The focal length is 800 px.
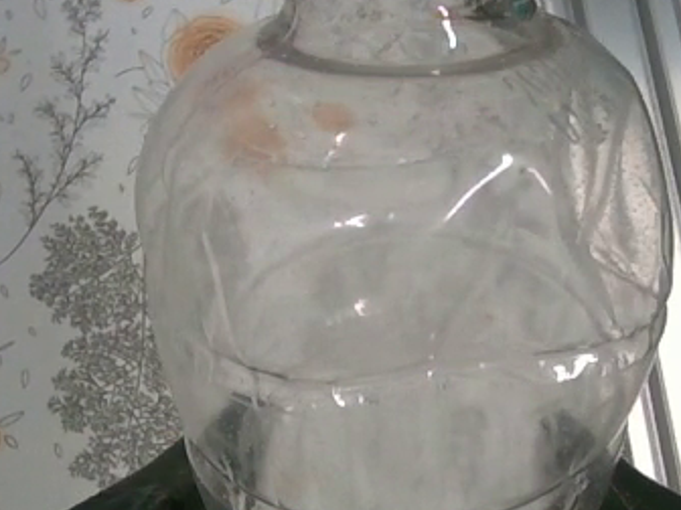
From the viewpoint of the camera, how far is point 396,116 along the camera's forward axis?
7.1cm

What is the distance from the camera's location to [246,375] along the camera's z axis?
7.6 centimetres

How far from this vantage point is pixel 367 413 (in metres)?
0.07

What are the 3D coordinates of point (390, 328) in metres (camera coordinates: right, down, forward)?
(0.005, 0.007, 0.071)

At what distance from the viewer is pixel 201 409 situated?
0.275ft

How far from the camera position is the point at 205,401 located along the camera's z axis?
0.269ft

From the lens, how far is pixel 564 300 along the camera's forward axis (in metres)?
0.07

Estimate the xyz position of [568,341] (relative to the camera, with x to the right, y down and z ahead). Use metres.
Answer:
(0.021, 0.008, 0.072)

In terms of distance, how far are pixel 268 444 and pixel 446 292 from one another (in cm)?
2.4

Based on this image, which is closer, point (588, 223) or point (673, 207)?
point (588, 223)

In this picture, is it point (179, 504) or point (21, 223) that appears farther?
point (21, 223)

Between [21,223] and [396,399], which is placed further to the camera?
[21,223]

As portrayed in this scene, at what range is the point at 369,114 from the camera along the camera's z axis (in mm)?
71

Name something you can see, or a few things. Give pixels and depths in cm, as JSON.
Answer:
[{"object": "colourless bottle", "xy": [400, 347], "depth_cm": 7.1}]

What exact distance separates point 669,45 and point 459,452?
331 millimetres

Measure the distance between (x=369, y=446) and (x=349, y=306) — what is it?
1.4 centimetres

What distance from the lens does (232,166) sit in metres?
0.07
